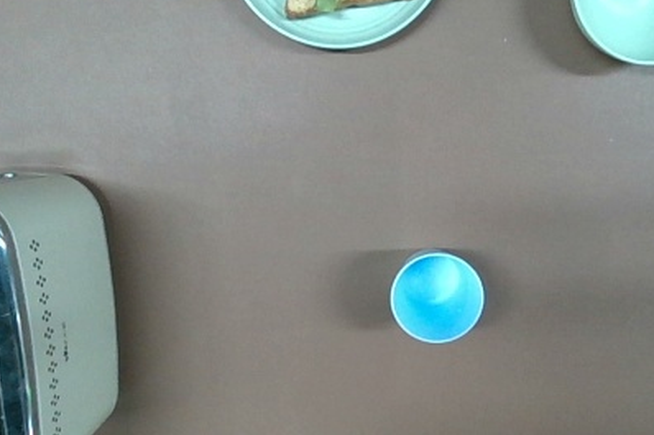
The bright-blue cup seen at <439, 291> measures 8.4 cm across.
